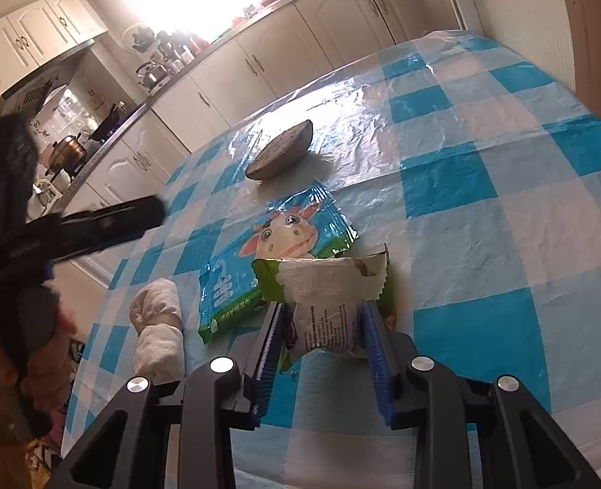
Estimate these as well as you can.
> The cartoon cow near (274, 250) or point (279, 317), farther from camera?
the cartoon cow near (274, 250)
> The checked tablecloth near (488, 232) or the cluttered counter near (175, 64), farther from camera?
the cluttered counter
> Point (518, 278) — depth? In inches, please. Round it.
4in
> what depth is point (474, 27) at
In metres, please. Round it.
0.27m
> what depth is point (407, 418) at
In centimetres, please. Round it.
6cm
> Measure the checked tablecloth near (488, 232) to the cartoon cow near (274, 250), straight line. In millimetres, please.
126mm
